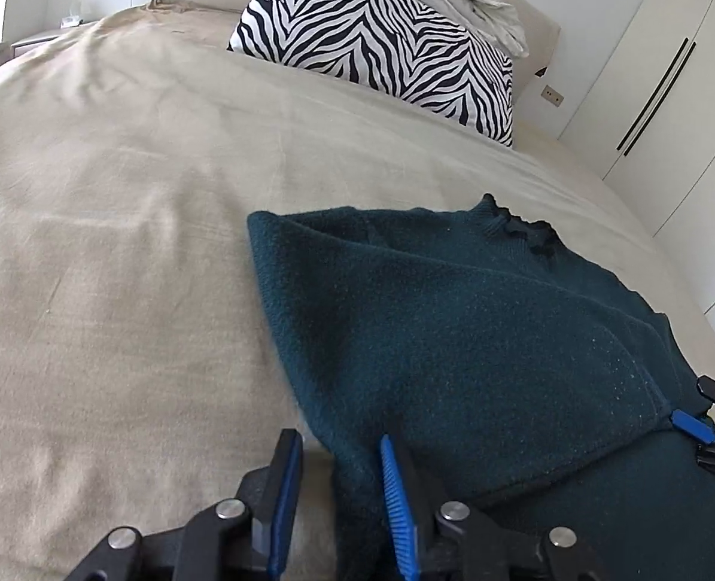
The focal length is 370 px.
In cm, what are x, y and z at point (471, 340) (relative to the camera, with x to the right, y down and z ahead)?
(5.5, 2.3, 17.0)

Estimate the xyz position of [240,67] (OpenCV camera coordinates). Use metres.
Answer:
(-0.152, -0.313, 0.418)

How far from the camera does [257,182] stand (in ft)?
0.715

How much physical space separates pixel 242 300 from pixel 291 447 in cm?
7.0

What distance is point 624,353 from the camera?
22.2cm

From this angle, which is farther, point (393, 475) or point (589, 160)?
point (589, 160)

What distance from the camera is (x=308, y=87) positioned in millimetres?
428

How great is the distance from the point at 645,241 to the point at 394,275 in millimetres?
933

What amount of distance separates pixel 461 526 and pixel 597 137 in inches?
94.56

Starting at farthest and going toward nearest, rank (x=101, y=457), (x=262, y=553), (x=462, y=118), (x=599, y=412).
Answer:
1. (x=462, y=118)
2. (x=599, y=412)
3. (x=101, y=457)
4. (x=262, y=553)

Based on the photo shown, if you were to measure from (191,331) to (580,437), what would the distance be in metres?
0.193

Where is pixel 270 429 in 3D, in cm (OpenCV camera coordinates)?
(-2.9, 4.6, 11.4)

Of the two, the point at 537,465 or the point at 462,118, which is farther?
the point at 462,118

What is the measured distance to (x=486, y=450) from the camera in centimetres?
13.3

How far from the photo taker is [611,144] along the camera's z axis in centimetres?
164.3

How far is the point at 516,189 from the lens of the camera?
44.2 centimetres

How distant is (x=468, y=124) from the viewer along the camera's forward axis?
65.7 cm

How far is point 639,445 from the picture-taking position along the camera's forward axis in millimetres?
184

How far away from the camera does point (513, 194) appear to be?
414 millimetres

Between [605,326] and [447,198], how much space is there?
0.555ft

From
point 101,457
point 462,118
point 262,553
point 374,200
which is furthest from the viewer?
point 462,118

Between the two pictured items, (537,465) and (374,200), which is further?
(374,200)

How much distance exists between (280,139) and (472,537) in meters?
0.288
